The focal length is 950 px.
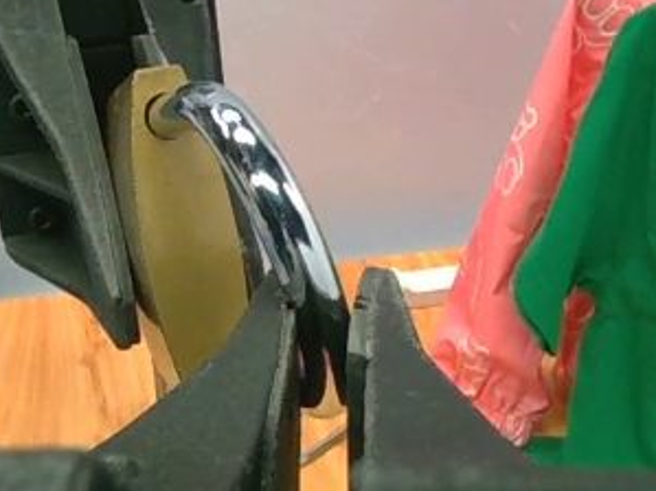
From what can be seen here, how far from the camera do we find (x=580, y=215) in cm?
55.5

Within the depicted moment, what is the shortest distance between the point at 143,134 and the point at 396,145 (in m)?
0.741

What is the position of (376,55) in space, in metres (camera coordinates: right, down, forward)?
(0.045, -0.174, 0.852)

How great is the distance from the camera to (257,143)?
0.128 metres

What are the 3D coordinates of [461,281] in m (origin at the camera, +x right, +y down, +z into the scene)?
(0.100, 0.026, 0.698)

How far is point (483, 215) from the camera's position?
2.188ft

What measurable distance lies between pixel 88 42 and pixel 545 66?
437 millimetres

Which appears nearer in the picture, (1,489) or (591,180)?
(1,489)

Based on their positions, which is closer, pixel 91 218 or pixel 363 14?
pixel 91 218

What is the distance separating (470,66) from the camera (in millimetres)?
886

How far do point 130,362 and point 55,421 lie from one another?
0.078 metres

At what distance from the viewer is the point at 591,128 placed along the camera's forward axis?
537mm

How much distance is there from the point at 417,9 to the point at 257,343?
76.5cm

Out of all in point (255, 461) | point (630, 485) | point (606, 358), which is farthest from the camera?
point (606, 358)

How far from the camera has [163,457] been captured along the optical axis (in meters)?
0.079

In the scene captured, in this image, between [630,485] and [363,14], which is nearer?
[630,485]

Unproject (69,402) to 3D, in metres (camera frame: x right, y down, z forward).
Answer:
(-0.195, 0.117, 0.737)

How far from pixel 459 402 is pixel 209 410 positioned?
0.079 ft

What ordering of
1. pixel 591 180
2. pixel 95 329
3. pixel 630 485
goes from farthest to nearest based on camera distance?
1. pixel 95 329
2. pixel 591 180
3. pixel 630 485

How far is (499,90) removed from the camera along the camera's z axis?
2.984 ft

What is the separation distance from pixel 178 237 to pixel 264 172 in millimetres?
62

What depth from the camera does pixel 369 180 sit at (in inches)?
36.47

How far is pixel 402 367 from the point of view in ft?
0.333
